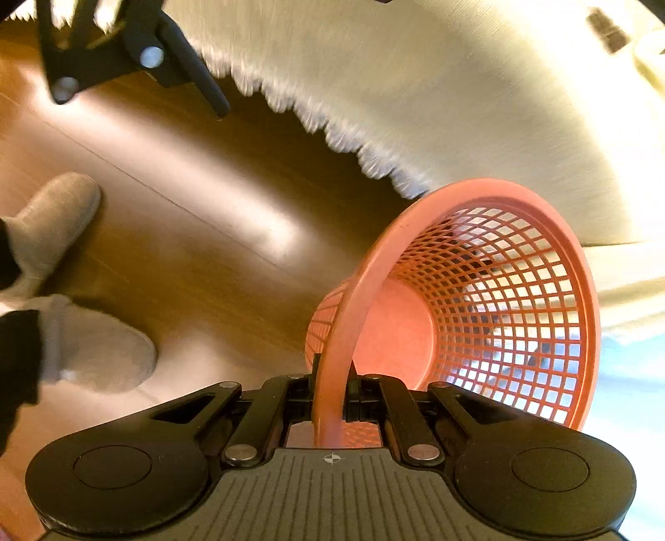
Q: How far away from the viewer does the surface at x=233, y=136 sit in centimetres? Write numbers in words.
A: Forty-six centimetres.
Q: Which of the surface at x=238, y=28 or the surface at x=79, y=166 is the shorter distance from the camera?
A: The surface at x=238, y=28.
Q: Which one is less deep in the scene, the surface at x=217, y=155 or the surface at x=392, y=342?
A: The surface at x=392, y=342.
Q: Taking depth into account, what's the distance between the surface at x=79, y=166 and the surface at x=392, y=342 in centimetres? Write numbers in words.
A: Sixty centimetres.
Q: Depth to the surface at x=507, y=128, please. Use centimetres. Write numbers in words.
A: Twenty-two centimetres.
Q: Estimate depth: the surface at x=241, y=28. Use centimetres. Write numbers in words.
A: Twenty-three centimetres.
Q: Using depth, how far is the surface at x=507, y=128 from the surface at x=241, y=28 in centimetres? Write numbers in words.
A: Twenty-eight centimetres.
